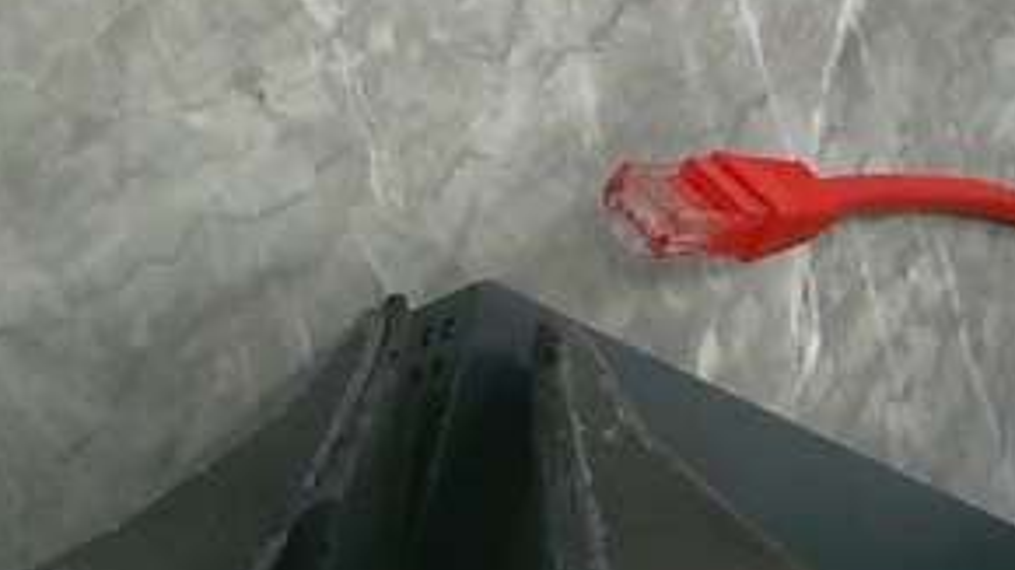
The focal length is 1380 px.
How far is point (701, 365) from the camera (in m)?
0.20
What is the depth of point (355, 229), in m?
0.17
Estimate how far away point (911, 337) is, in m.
0.22
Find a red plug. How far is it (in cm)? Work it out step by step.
Pixel: (715, 204)
Edges: (724, 155), (724, 253)
Size in pixels = 253 - 155 = 98 px
Physical size: about 1.5 cm
Depth = focal length * physical size / size in pixels = 1380 * 1.5 / 98 = 21.1 cm
